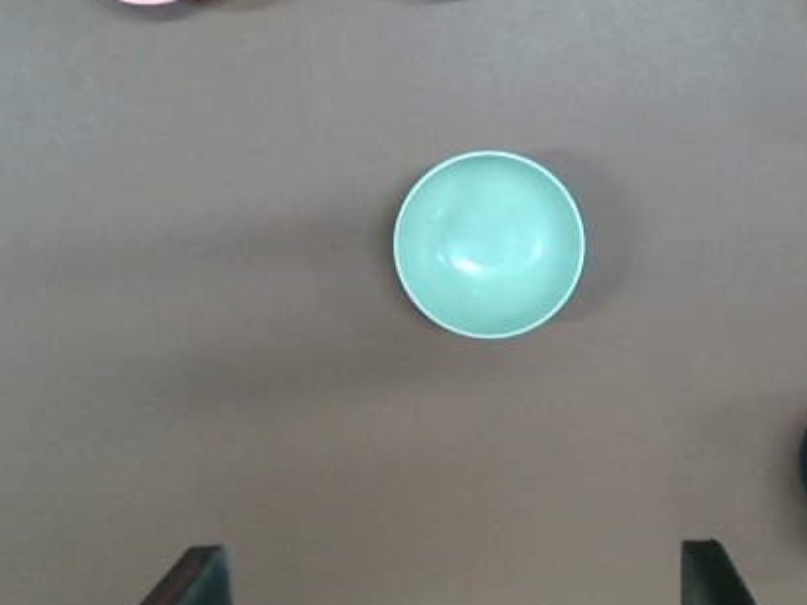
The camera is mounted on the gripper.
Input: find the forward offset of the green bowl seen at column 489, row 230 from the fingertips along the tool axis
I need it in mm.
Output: 425 millimeters
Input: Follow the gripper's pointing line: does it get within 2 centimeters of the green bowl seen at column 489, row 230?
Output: nope
